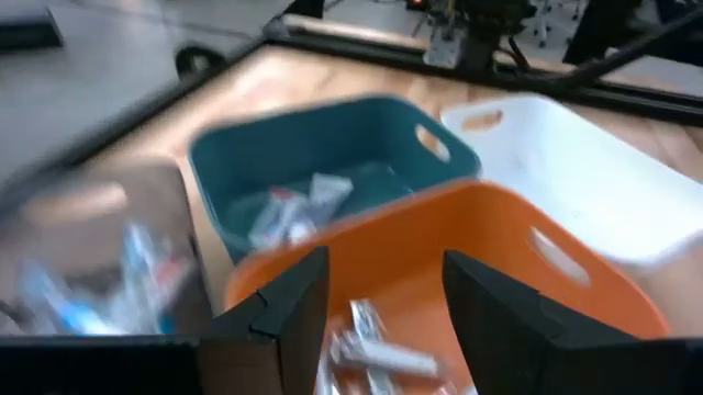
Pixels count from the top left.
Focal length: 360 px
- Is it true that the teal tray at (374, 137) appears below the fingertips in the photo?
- No
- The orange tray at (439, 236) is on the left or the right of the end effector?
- Right
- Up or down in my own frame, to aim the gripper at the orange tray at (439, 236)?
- Down
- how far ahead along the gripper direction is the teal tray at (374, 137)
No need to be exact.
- 27 cm
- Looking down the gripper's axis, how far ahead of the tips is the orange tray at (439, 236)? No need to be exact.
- 15 cm
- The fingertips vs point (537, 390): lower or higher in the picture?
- Higher
